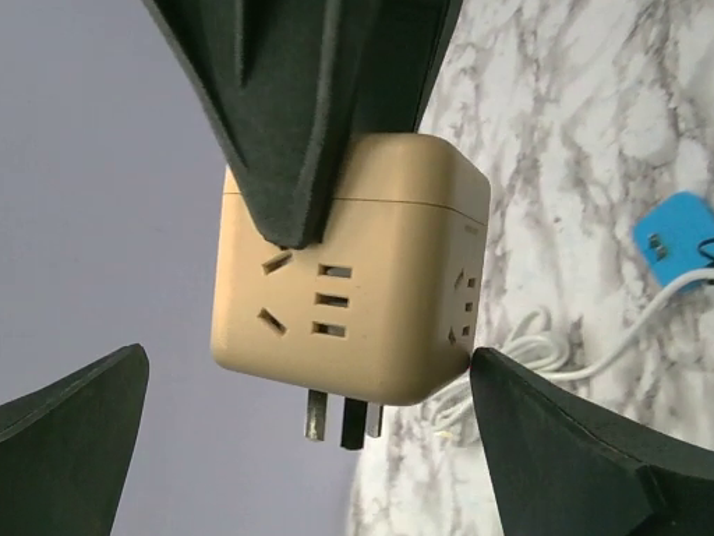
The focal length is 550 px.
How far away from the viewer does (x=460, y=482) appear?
0.564 meters

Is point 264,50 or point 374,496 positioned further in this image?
point 374,496

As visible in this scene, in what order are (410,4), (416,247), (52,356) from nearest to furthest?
1. (416,247)
2. (410,4)
3. (52,356)

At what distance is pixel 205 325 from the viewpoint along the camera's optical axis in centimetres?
66.6

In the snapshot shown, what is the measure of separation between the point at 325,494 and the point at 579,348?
1.367ft

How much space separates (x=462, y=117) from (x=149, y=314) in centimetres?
46.9

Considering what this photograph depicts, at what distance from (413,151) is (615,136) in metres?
0.464

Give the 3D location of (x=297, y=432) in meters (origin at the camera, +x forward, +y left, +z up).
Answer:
(0.716, 0.079, -0.218)

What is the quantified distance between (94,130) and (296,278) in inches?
23.45

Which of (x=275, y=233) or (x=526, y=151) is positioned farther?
(x=526, y=151)

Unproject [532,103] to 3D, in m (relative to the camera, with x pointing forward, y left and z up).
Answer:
(0.618, -0.193, 0.181)

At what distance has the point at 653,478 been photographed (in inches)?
2.64

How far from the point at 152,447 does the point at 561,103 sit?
59.2cm

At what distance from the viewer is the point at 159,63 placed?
66.1cm

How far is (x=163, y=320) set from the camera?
0.641 m

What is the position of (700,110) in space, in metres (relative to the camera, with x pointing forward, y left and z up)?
(0.444, -0.270, 0.123)

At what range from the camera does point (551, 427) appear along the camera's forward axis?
0.096 meters

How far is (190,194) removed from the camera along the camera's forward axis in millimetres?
668

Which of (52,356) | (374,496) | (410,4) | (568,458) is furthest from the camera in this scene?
(374,496)

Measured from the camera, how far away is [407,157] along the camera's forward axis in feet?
0.370

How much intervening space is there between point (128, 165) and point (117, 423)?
0.574 metres

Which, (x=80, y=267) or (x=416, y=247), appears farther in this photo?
(x=80, y=267)

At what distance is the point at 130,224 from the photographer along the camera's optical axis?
2.067ft
